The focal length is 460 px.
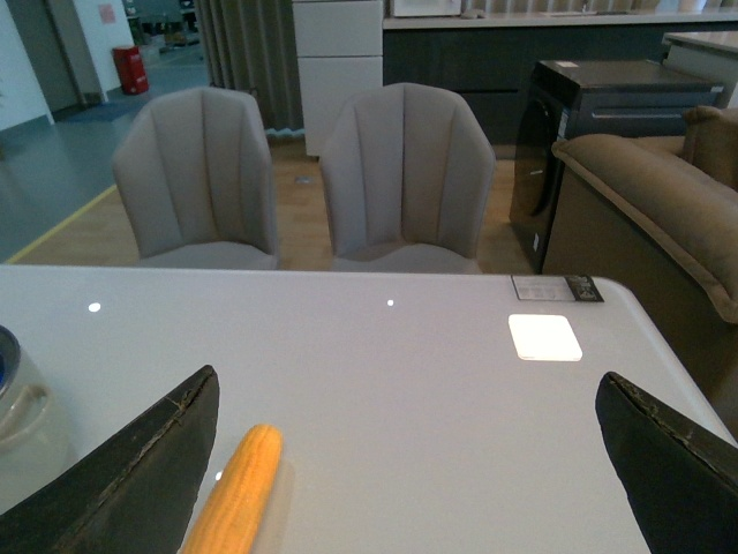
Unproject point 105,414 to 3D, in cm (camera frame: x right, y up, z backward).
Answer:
(-31.0, -15.6, -53.5)

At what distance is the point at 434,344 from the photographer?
65.5 centimetres

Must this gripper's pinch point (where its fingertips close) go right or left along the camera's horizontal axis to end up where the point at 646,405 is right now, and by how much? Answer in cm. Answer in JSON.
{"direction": "right", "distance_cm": 4.4}

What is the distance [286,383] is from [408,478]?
199mm

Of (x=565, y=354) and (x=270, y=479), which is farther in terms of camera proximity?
(x=565, y=354)

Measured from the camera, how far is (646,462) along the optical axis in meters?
0.08

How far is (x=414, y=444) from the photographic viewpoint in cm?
50.4

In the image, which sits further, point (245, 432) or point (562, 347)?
point (562, 347)

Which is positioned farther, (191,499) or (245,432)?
(245,432)

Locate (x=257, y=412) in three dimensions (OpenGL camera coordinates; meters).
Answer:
(-0.131, -0.153, -0.538)

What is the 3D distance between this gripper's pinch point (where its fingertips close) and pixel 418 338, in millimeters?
571

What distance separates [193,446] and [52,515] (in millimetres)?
27

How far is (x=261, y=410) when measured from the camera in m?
0.54

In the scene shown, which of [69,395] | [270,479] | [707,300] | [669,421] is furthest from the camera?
[707,300]

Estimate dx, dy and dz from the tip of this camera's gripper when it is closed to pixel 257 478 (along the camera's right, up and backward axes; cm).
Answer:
(-10.8, -15.3, -30.9)

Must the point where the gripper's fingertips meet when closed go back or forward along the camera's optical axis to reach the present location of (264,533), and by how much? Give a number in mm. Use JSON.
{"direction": "forward", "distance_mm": 310}

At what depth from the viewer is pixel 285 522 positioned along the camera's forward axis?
1.379ft

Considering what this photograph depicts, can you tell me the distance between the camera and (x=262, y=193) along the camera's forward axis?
4.222ft

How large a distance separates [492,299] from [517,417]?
0.807 feet

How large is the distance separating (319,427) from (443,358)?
202mm

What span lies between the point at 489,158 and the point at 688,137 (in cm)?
83.6

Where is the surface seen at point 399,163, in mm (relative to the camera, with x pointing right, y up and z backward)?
(82, 323, -1244)

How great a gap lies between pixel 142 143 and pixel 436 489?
1178mm

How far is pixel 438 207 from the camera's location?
4.209 feet

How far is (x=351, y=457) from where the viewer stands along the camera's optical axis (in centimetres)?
48.6

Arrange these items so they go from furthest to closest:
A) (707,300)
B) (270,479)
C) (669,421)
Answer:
(707,300) → (270,479) → (669,421)

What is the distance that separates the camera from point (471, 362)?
62.2cm
